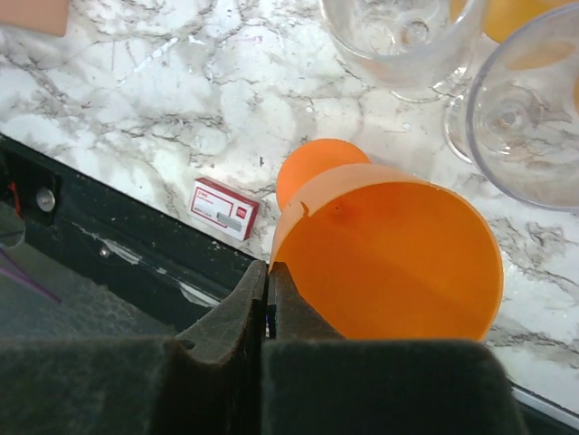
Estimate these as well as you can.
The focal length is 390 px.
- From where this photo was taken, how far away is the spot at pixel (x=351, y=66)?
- About 319 millimetres
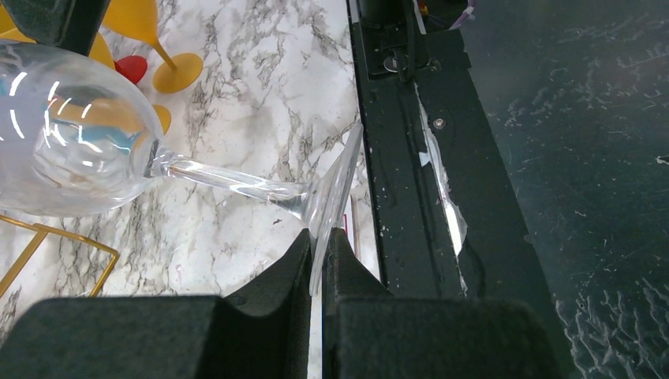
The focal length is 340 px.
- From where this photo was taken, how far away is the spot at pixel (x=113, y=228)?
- About 368 millimetres
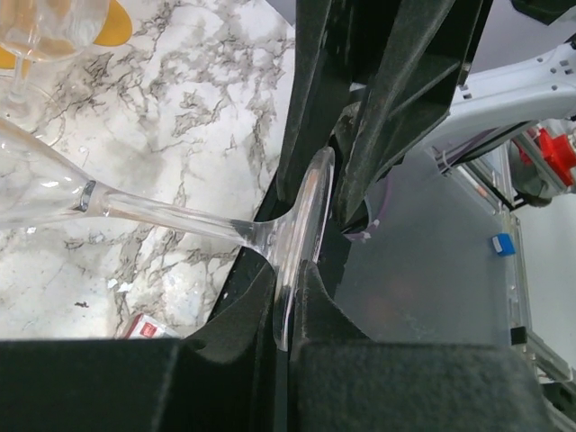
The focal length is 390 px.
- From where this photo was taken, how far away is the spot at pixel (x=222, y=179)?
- About 414 millimetres
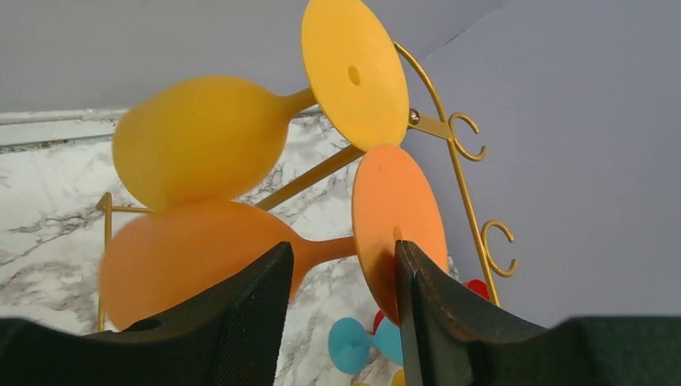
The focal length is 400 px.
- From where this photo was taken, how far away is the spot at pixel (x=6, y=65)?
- About 334 millimetres
